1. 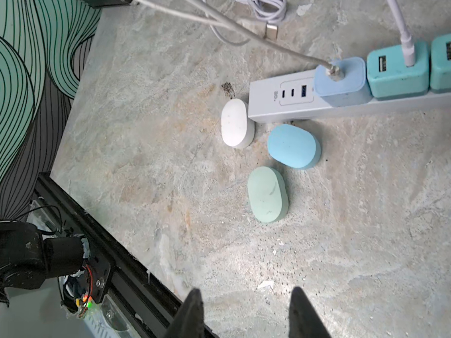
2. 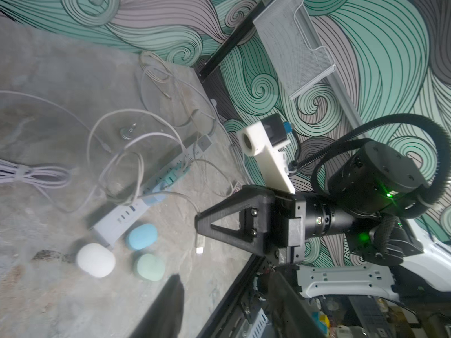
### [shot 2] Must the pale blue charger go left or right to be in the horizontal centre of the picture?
right

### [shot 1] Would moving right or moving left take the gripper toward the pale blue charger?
right

